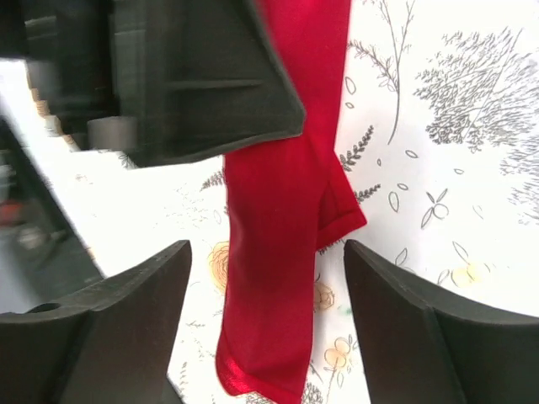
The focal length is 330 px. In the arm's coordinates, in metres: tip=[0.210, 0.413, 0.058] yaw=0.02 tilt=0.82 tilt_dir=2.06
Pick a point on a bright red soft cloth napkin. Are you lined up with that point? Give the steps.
Bright red soft cloth napkin: at (292, 204)
Spot straight below the gripper: (269, 246)
Error right in the image ≈ 0.008 m
Error up in the image ≈ 0.019 m
Image right, in the arm's axes = (cos(yaw), sin(yaw)) = (cos(0.02), sin(0.02)) = (1.000, 0.020)
Image up, in the arm's axes = (-sin(yaw), cos(yaw)) = (-0.020, 1.000)
Move = error right × image right + error up × image up = 0.008 × (1.000, 0.020) + 0.019 × (-0.020, 1.000) = (0.008, 0.019) m
Target = tip + move = (0.210, 0.413) + (0.008, 0.019) = (0.218, 0.432) m
Length of the move = √(0.008² + 0.019²) = 0.021 m
Lined up (within 0.02 m)? 0.021 ≥ 0.02, so no
